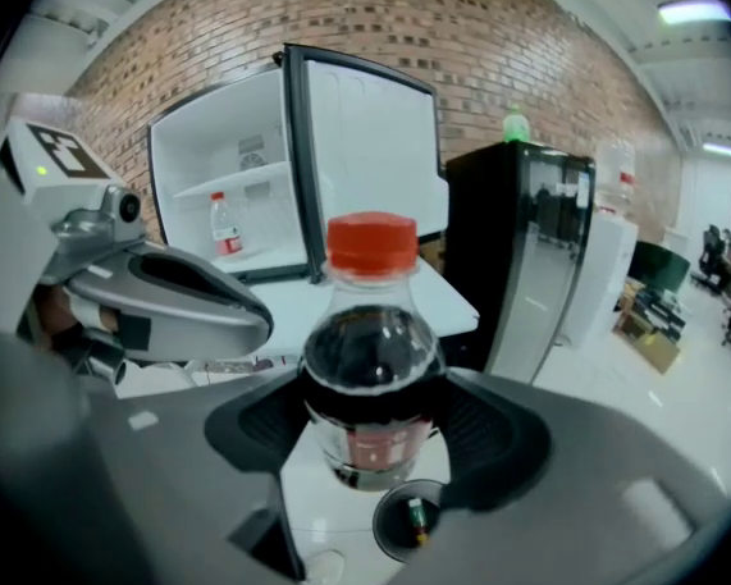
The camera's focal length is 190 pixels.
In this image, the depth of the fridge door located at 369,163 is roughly 352 millimeters.
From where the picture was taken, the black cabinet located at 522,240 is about 393 millimeters away.
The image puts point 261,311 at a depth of 99 millimeters.
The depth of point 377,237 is 57 millimeters.
